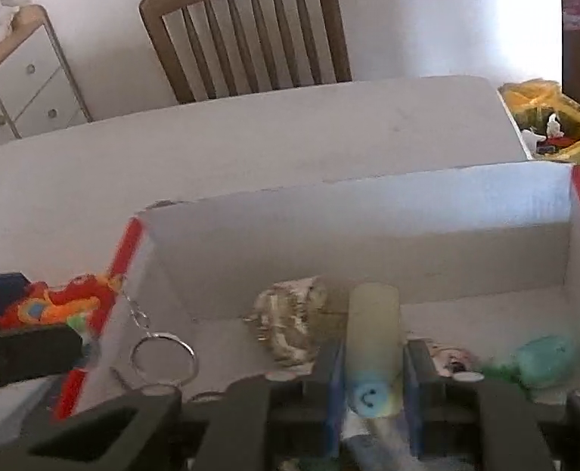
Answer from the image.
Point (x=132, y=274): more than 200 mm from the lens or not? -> Yes
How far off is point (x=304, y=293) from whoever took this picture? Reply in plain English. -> From the lens, point (x=304, y=293) is about 331 mm away.
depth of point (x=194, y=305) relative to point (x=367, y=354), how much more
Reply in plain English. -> The front-to-back separation from point (x=367, y=354) back to point (x=194, y=305) is 272 mm.
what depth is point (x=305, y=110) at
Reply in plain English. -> In camera coordinates, point (x=305, y=110) has a depth of 616 mm.
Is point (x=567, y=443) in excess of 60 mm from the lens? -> Yes
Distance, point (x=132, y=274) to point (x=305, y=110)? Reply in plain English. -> The Euclidean distance from point (x=132, y=274) to point (x=305, y=110) measures 341 mm.
